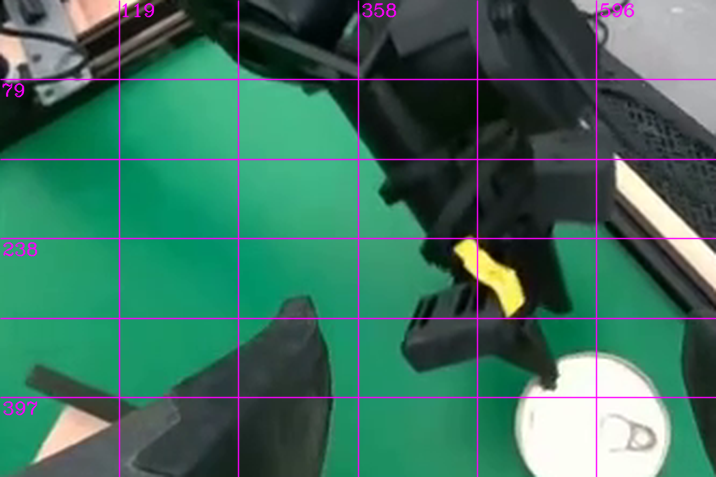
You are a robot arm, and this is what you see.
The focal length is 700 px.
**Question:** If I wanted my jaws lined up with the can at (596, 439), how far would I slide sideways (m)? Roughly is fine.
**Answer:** 0.07 m to the right.

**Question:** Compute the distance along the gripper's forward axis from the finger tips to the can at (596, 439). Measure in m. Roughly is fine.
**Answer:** 0.23 m or so.

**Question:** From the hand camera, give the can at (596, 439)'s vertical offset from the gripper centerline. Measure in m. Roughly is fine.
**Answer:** About 0.20 m down.

